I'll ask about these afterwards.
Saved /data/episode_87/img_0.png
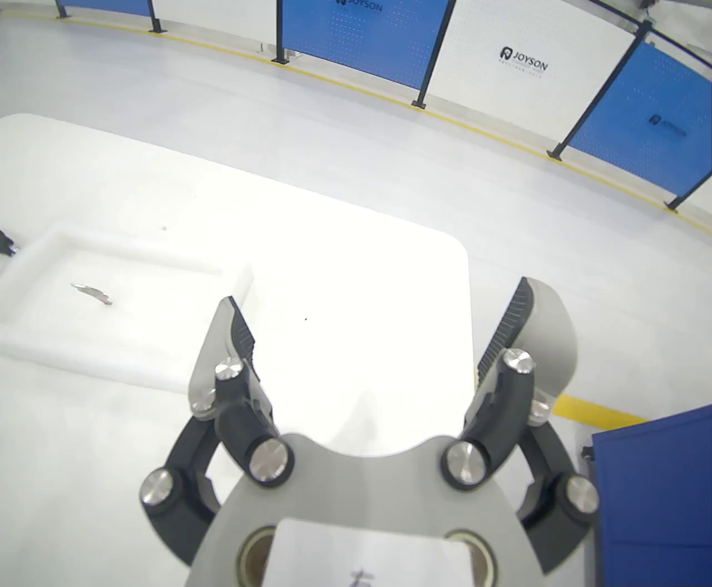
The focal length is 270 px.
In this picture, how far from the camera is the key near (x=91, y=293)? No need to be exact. Estimated at 1 ft.
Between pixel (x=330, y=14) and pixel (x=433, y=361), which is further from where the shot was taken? Pixel (x=330, y=14).
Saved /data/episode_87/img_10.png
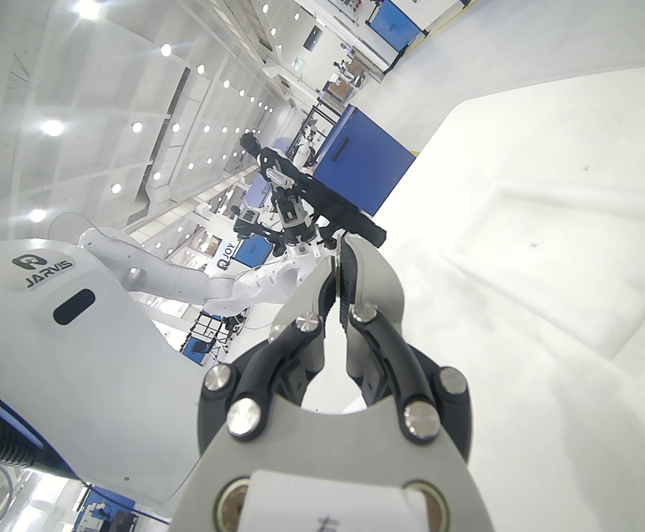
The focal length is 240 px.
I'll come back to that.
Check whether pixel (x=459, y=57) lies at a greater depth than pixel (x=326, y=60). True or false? False.
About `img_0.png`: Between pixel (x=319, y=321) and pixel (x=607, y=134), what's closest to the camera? Pixel (x=319, y=321).
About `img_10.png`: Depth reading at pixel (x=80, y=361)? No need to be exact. About 1 ft.
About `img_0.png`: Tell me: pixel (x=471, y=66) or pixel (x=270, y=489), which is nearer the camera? Pixel (x=270, y=489) is nearer.
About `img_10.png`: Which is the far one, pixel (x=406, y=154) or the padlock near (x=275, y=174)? Pixel (x=406, y=154), it's more distant.
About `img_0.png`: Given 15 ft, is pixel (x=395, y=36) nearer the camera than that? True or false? True.
